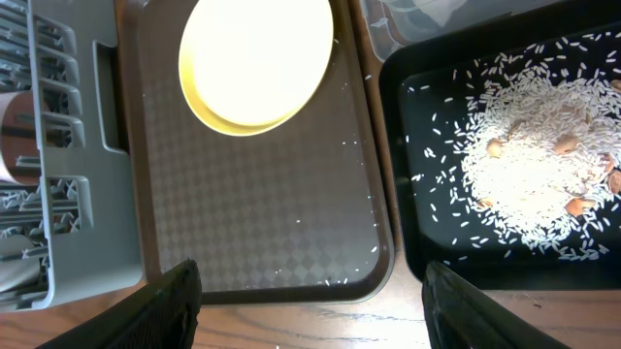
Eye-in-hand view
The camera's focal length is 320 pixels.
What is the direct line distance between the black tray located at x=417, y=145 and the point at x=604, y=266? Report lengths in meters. Roughly 0.152 metres
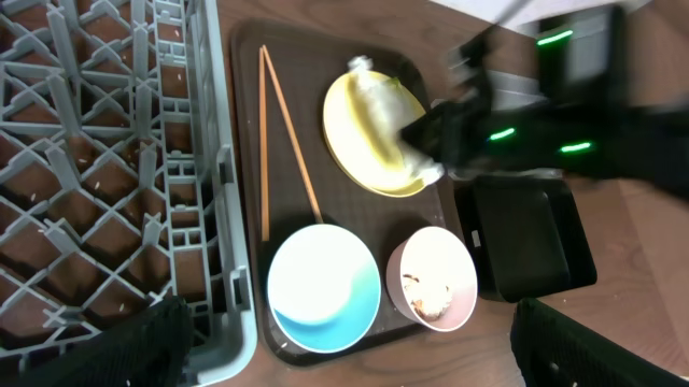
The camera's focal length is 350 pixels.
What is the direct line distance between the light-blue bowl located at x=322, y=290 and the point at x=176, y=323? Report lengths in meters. Roughly 0.296 metres
